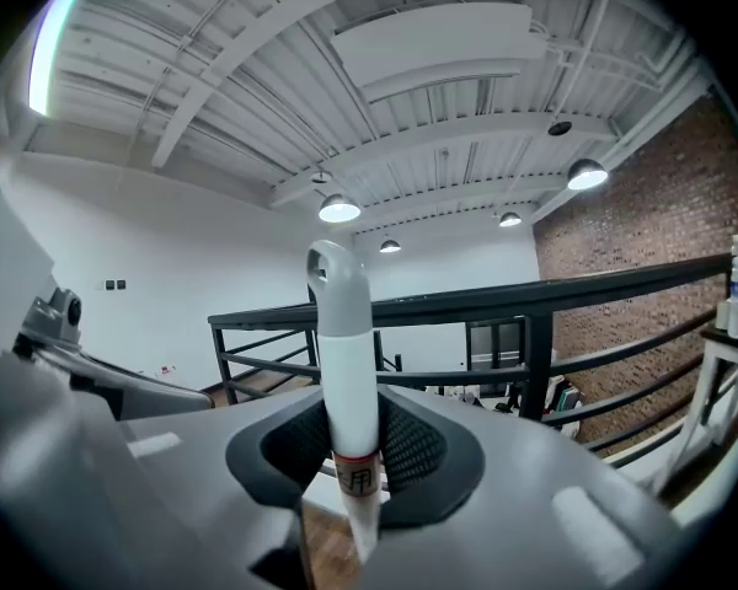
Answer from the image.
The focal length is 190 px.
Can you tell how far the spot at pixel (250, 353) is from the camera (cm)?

230.8 cm.

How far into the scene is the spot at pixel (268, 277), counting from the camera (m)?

2.728 m.

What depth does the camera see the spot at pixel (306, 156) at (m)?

2.061 m.

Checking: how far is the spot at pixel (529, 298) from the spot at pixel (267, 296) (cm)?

306.0 cm.

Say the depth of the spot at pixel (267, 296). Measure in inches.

106.1 in.

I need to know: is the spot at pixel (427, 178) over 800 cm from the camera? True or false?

False.

